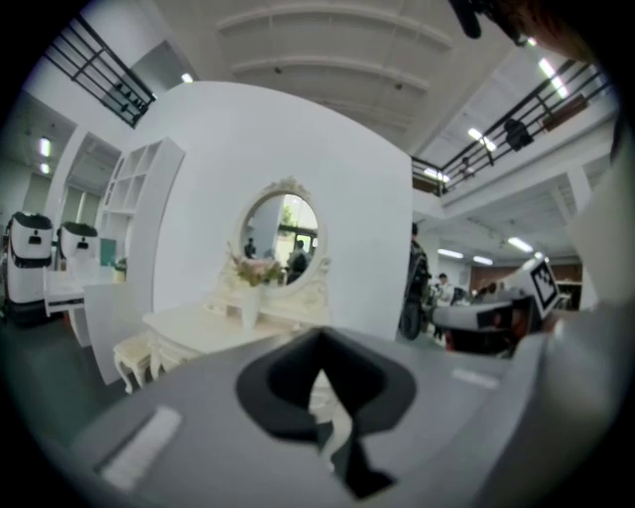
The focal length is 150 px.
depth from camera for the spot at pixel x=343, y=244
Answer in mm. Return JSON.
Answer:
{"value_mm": 867}
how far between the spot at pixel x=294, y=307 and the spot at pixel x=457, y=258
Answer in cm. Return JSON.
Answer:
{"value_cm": 593.8}
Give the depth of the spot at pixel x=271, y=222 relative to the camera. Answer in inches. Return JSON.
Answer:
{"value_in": 35.4}
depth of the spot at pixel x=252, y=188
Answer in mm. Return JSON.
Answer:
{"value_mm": 875}
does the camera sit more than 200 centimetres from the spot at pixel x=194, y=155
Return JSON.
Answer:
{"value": false}
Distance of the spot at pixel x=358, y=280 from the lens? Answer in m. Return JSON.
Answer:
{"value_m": 0.857}
